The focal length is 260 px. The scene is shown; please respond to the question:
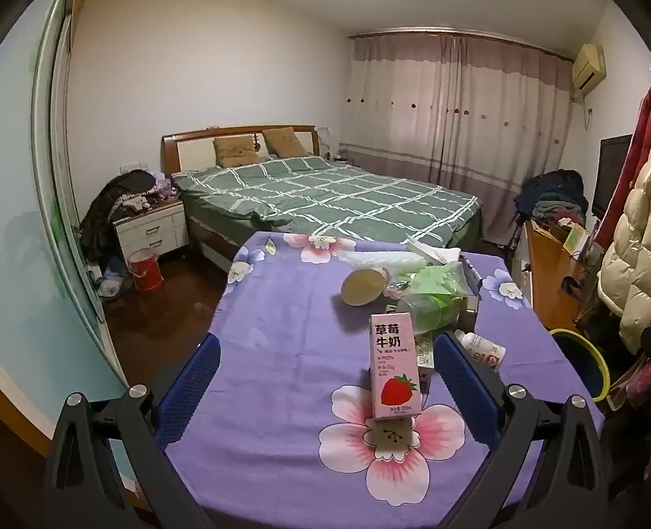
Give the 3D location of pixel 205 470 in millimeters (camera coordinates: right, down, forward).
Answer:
(-120, 206, 180)

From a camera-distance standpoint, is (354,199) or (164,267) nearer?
(354,199)

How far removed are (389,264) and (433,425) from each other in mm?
262

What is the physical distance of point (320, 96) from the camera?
286.2 cm

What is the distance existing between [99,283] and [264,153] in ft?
6.495

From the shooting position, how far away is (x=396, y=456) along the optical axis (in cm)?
21.2

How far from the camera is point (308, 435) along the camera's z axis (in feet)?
0.771

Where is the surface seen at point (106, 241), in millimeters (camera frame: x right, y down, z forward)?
(-1581, -169, 1387)

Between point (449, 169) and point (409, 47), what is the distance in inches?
67.86

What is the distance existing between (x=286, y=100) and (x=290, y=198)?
1781 millimetres

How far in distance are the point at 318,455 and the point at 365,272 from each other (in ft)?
0.907

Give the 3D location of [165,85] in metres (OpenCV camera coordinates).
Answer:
(-1.368, -1.542, 1.537)

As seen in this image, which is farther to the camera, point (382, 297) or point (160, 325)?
point (160, 325)

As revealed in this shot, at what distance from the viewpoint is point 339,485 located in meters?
0.185

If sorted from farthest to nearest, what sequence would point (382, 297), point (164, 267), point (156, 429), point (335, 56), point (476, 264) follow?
point (335, 56) > point (164, 267) > point (476, 264) > point (382, 297) > point (156, 429)

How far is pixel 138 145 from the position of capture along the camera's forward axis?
160.2 centimetres

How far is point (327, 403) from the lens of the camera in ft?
0.898

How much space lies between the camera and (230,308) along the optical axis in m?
0.405

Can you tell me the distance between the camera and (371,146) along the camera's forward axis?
3.231m

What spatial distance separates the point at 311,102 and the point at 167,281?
2.617 meters

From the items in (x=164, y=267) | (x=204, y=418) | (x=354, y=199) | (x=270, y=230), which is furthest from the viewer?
(x=164, y=267)

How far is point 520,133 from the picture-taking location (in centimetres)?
199.9

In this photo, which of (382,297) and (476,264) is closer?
(382,297)
